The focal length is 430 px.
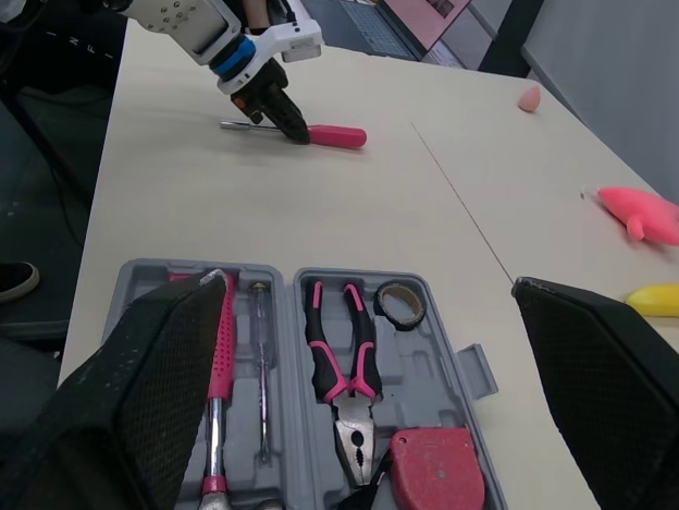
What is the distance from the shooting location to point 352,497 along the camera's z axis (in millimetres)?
248

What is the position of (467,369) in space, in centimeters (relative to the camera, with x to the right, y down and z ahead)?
(9.6, 8.6, 31.8)

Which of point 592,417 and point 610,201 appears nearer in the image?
point 592,417

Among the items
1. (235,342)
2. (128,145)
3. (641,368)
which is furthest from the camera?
(128,145)

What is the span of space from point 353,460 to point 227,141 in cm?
35.4

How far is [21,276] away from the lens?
1.003 meters

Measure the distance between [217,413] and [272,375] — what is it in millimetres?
42

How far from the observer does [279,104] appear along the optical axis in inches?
18.31

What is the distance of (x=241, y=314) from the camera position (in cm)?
31.6

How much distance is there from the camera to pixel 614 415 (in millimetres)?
66

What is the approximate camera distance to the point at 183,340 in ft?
0.240

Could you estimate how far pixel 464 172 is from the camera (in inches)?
22.14

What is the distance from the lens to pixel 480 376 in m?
0.312

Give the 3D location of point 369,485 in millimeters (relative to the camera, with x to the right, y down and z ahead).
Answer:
(18, 139, 254)

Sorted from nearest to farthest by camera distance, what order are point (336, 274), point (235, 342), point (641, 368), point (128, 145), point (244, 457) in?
1. point (641, 368)
2. point (244, 457)
3. point (235, 342)
4. point (336, 274)
5. point (128, 145)

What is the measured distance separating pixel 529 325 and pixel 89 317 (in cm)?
29.8

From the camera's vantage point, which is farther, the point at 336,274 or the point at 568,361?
the point at 336,274

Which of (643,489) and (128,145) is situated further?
(128,145)

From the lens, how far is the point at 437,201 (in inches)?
19.76

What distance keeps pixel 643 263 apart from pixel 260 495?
0.529 m

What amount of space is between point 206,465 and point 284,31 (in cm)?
40.1

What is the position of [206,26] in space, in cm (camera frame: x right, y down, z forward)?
(-12.6, -21.5, 39.8)

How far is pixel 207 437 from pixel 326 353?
94 millimetres
